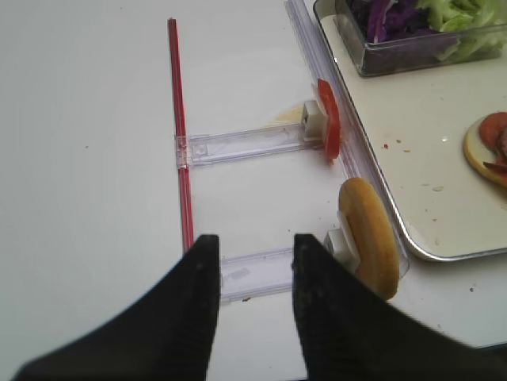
I need the approach-axis distance from the fingertips to the tomato slice at (x=331, y=139). Give it in mm. No need to be exact. Say it as you would aloud.

Two hundred forty-three millimetres

Left/right offset of the tomato slice at (x=331, y=139) with respect to the end effector in mm? No need to be exact. Say it as you would aloud.

Right: seventy-three millimetres

